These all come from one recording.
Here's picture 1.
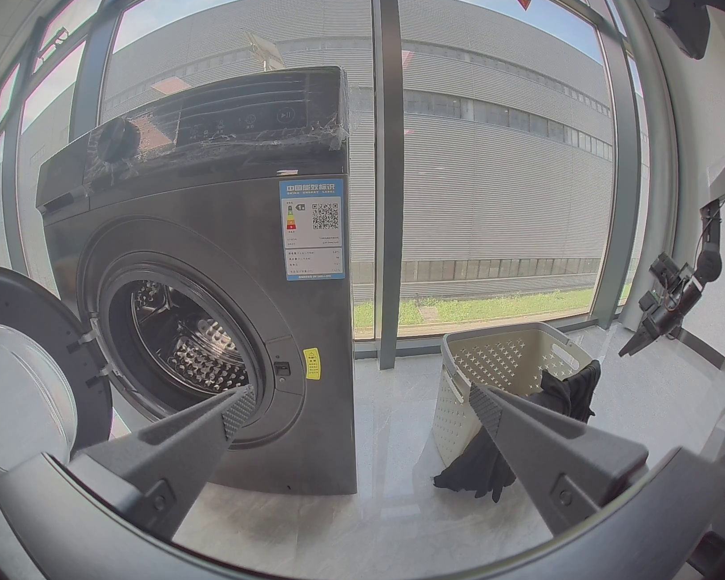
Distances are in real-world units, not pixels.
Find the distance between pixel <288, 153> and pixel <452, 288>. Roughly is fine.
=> Close to 988 millimetres.
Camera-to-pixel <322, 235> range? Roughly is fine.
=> Maybe 246 millimetres.
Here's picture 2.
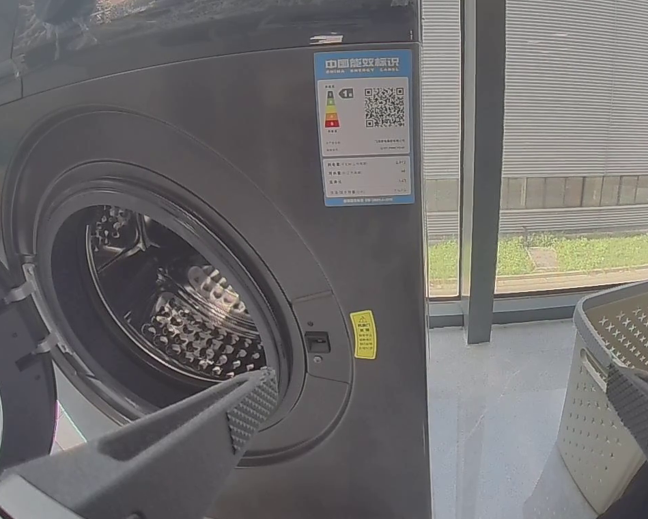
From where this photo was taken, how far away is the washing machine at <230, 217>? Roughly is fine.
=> Close to 308 millimetres.
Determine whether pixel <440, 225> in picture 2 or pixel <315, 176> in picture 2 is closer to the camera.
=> Pixel <315, 176> in picture 2 is nearer.
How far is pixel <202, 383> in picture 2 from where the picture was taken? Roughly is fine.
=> Roughly 528 millimetres from the viewpoint.
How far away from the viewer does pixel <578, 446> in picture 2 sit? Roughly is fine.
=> Roughly 500 millimetres.
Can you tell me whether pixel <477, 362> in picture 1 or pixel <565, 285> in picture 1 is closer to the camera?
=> Closer: pixel <477, 362> in picture 1
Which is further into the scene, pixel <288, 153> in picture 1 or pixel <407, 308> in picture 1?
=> My answer is pixel <407, 308> in picture 1.
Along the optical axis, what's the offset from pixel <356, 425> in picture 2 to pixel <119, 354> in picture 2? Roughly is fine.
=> It's 122 millimetres farther away.
